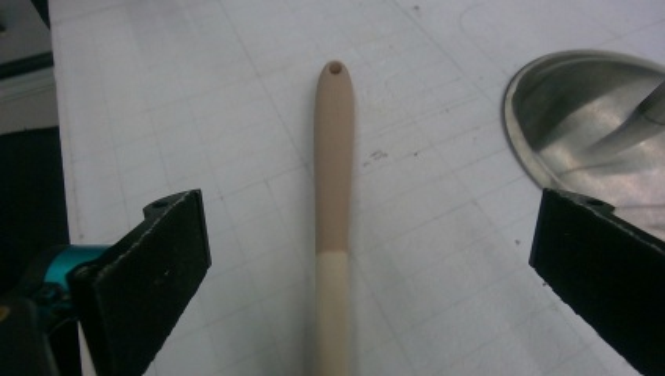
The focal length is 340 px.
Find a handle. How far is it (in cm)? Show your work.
Position in the image: (333, 196)
Edge pixels: (316, 218), (350, 218)
Size in the image = 350 - 316 = 34 px
Physical size: about 1.6 cm
Distance = focal length * physical size / size in the image = 340 * 1.6 / 34 = 16.0 cm
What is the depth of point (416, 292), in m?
0.15
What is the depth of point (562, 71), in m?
0.22
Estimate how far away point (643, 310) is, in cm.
6.1
